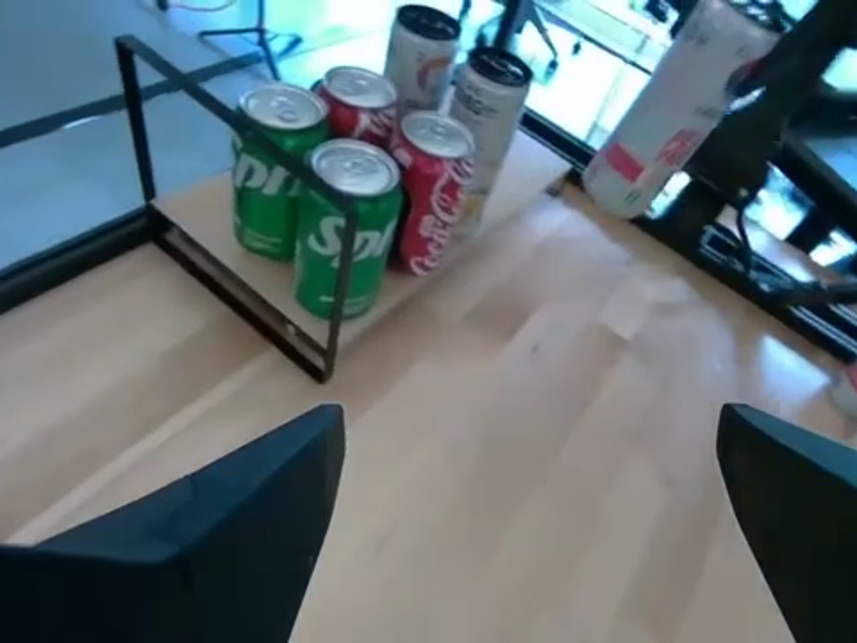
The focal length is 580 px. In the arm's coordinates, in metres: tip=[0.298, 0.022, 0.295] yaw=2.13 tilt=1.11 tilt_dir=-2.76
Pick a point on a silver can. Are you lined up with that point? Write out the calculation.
Silver can: pixel (424, 29)
Spot straight below the gripper: below the image
Error right in the image ≈ -0.018 m
Error up in the image ≈ 0.404 m
Image right, in the arm's axes = (cos(yaw), sin(yaw)) = (cos(2.13), sin(2.13)) = (-0.531, 0.848)
Image up, in the arm's axes = (-sin(yaw), cos(yaw)) = (-0.848, -0.531)
Move = error right · image right + error up · image up = -0.018 · (-0.531, 0.848) + 0.404 · (-0.848, -0.531) = (-0.333, -0.230) m
Target = tip + move = (0.298, 0.022) + (-0.333, -0.230) = (-0.035, -0.208) m
Distance to move = √((-0.333)² + (-0.230)²) = 0.405 m
Lined up (within 0.02 m)? 0.405 ≥ 0.02, so no
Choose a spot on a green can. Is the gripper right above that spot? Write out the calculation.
Green can: pixel (281, 106)
Spot straight below the gripper: below the image
Error right in the image ≈ -0.100 m
Error up in the image ≈ 0.304 m
Image right, in the arm's axes = (cos(yaw), sin(yaw)) = (cos(2.13), sin(2.13)) = (-0.531, 0.848)
Image up, in the arm's axes = (-sin(yaw), cos(yaw)) = (-0.848, -0.531)
Move = error right · image right + error up · image up = -0.100 · (-0.531, 0.848) + 0.304 · (-0.848, -0.531) = (-0.205, -0.246) m
Target = tip + move = (0.298, 0.022) + (-0.205, -0.246) = (0.093, -0.224) m
Distance to move = √((-0.205)² + (-0.246)²) = 0.320 m
Lined up (within 0.02 m)? 0.320 ≥ 0.02, so no
